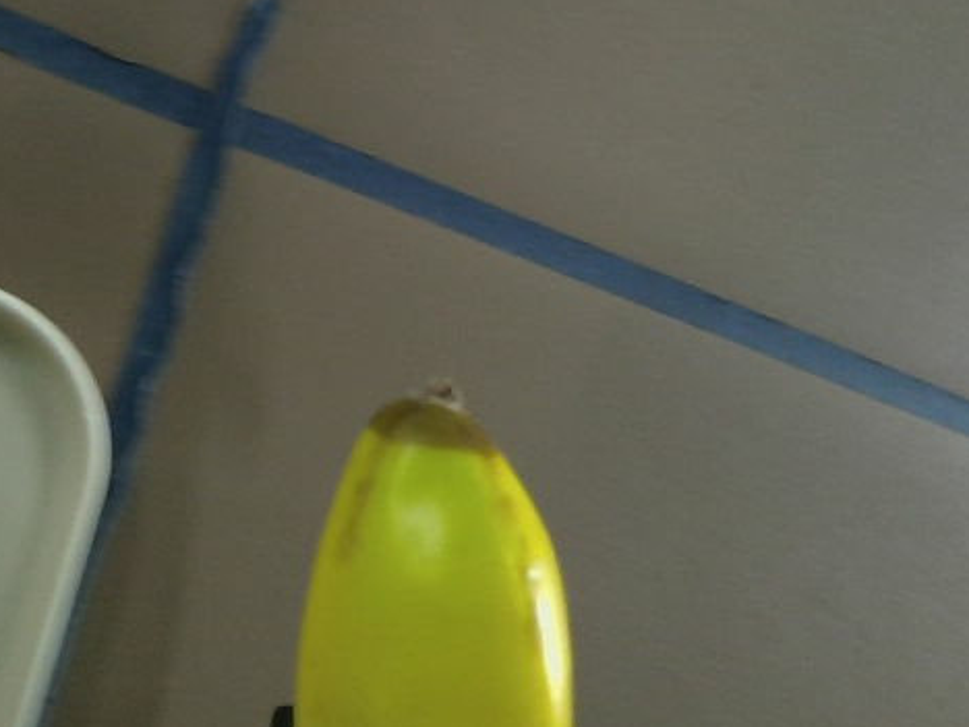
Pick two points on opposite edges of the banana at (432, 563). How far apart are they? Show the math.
True size ≈ 3.6 cm
Edge pixels: (315, 563), (555, 563)
Size in pixels = 555 − 315 = 240 px
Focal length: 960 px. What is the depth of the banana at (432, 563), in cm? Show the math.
Depth = focal length × true size / size in pixels = 960 × 3.6 / 240 = 14.4 cm
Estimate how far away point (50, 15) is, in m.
0.215
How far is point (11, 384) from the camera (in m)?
0.203
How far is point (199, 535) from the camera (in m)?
0.215
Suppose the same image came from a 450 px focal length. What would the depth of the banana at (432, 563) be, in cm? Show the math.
Depth = focal length × true size / size in pixels = 450 × 3.6 / 240 = 6.8 cm
